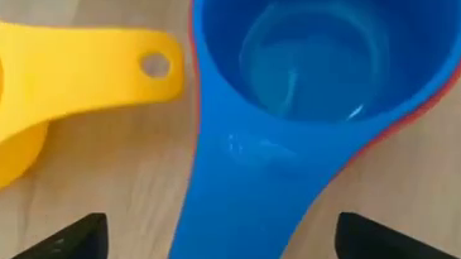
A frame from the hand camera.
Input: Before approaching the blue measuring cup, how far must I move horizontally and vertically to be lined up, in millimeters? No need to be exact. Reply in plain English.
Output: Translate 50 millimeters to the right and 57 millimeters up.
Input: Need depth of the blue measuring cup from the camera. In millimeters, please. No need to be exact. Reply in plain English.
Output: Depth: 169 millimeters.
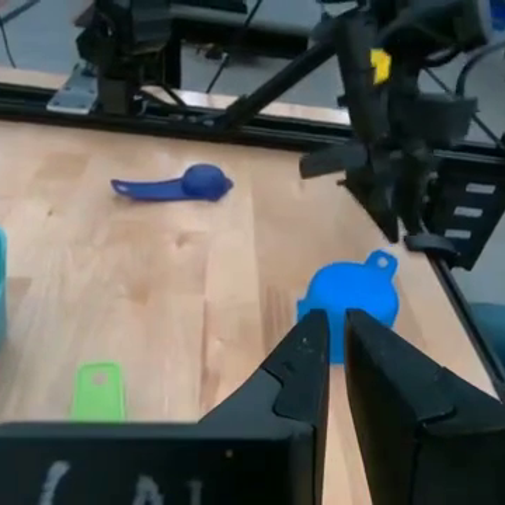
Input: Need depth of the dark blue scoop from the camera. In millimeters, please. No need to be exact. Reply in plain English.
Output: Depth: 494 millimeters.
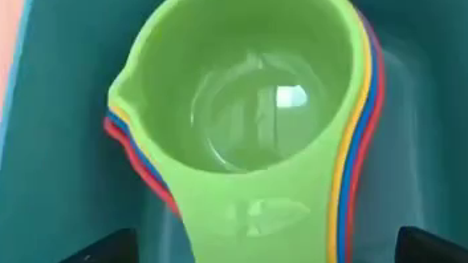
Input: Need depth of the teal basket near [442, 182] from the camera. In millimeters, please. No need to be exact. Reply in plain English.
Output: Depth: 157 millimeters.
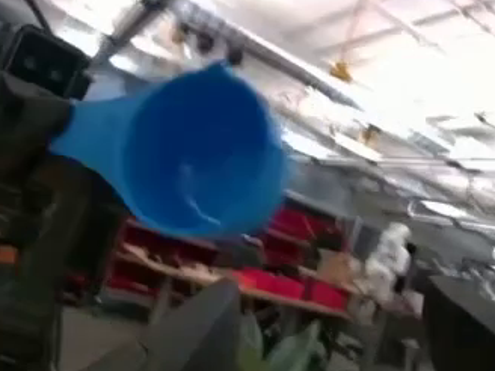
Input: Need depth of the larger blue cup from the camera. In millimeters, please. No need to be exact. Reply in plain English.
Output: Depth: 232 millimeters.
